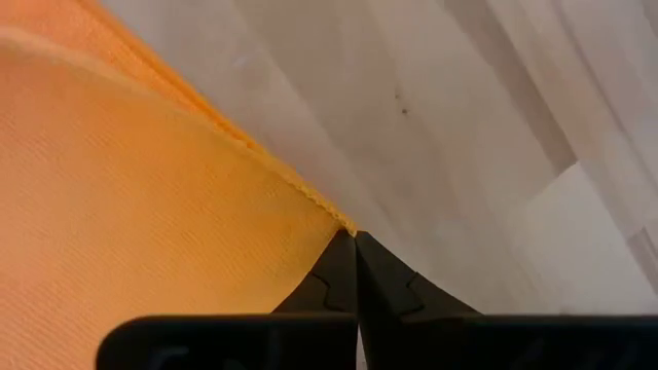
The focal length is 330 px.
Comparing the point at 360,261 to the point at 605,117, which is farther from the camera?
the point at 605,117

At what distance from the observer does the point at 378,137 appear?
0.471 ft

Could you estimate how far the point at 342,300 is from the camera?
63mm

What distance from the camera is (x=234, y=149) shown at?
13.3cm

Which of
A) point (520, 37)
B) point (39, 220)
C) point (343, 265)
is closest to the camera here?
point (343, 265)

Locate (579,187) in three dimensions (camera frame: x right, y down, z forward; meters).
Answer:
(0.120, 0.000, 0.157)

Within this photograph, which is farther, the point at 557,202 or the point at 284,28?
the point at 557,202

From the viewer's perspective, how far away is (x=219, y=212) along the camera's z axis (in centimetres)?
13.3

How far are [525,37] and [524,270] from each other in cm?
10.8

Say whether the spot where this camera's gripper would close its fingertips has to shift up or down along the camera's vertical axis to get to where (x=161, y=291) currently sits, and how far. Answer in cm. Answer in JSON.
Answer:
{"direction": "down", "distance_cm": 2.3}

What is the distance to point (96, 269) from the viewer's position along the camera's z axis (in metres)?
0.128

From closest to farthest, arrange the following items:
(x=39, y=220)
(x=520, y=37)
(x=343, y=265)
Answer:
(x=343, y=265) < (x=39, y=220) < (x=520, y=37)

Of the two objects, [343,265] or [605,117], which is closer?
[343,265]

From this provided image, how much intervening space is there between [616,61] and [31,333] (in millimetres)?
275

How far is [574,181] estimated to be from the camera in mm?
157

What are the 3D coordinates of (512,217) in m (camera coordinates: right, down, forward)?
(0.086, 0.014, 0.154)

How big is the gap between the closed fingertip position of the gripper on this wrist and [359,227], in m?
0.036

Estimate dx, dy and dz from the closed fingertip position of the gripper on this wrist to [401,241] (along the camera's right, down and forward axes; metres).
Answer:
(0.022, 0.006, 0.039)

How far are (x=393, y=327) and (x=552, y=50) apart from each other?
0.154 m

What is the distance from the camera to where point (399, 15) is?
0.463 ft

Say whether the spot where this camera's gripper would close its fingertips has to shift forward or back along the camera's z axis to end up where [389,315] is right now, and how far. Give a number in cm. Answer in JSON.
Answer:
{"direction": "back", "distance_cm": 4.4}

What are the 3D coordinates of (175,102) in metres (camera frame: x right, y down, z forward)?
(-0.060, -0.033, 0.130)

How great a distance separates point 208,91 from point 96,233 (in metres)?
0.070

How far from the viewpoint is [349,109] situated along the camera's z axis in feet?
0.463

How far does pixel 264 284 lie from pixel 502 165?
11.8 cm

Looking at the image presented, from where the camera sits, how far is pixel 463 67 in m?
0.146
